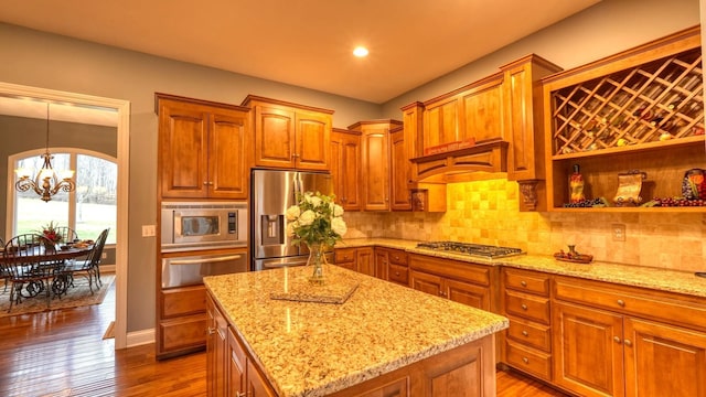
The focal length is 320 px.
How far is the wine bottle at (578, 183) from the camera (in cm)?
253.7
